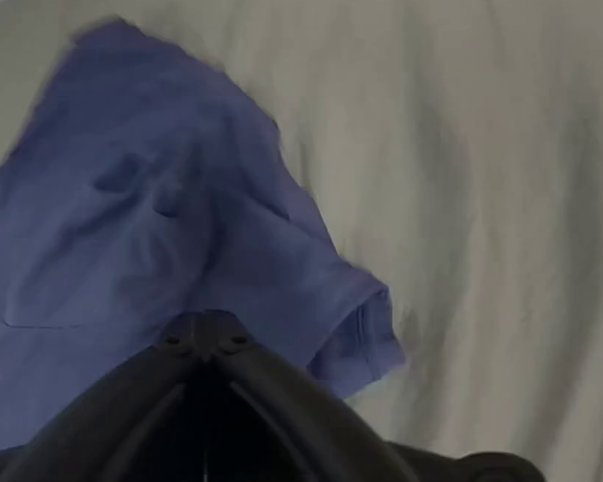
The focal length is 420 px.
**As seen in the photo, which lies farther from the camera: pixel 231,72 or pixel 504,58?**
pixel 231,72

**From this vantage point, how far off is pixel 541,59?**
20.5 cm

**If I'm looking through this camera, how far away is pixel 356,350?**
18.7 cm

